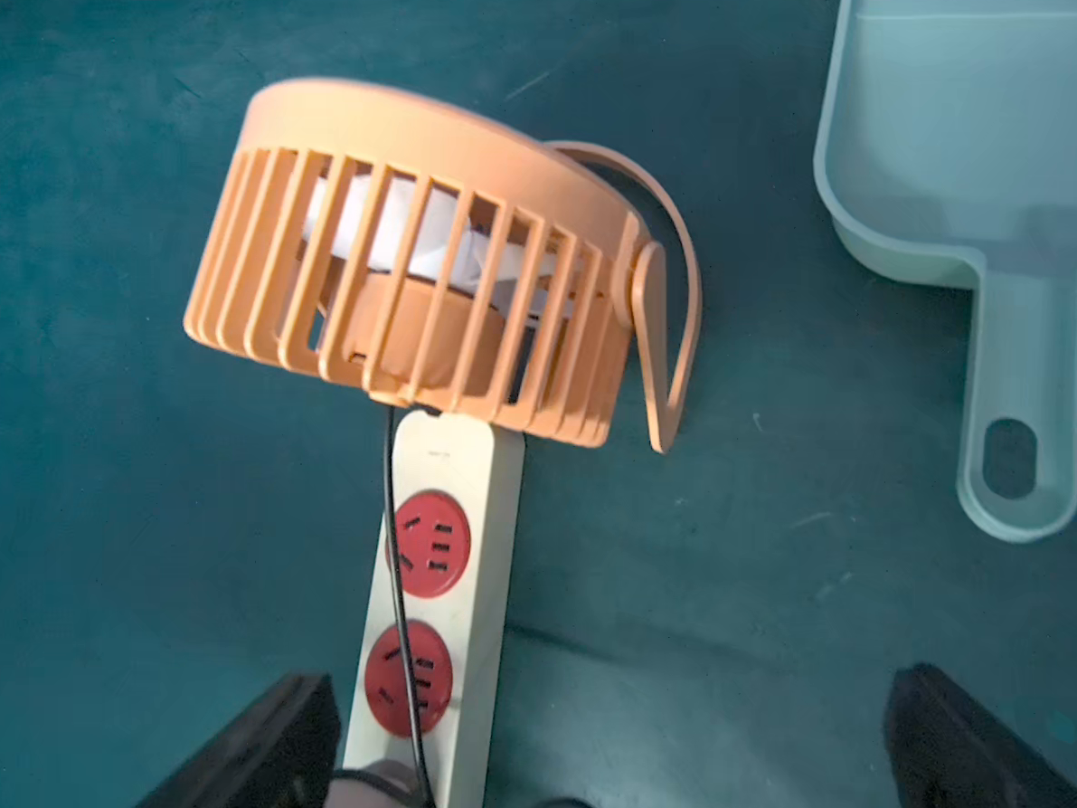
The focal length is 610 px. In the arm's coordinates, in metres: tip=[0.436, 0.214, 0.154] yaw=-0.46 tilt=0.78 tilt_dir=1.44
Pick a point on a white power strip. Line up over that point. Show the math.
White power strip: pixel (458, 457)
Going straight down, the gripper lands at: (720, 637)
Offset right in the picture: about -0.095 m
Offset up in the picture: about 0.061 m
Picture right, in the arm's axes = (cos(yaw), sin(yaw)) = (cos(-0.46), sin(-0.46)) = (0.896, -0.444)
Picture up, in the arm's axes = (-sin(yaw), cos(yaw)) = (0.444, 0.896)
Move = offset right * picture right + offset up * picture up = -0.095 * (0.896, -0.444) + 0.061 * (0.444, 0.896) = (-0.058, 0.097) m
New position = tip + move = (0.436, 0.214) + (-0.058, 0.097) = (0.378, 0.311) m
Length of the move = sqrt((-0.058)^2 + 0.097^2) = 0.113 m
Lined up to begin with (within 0.02 m)? 0.113 >= 0.02, so no
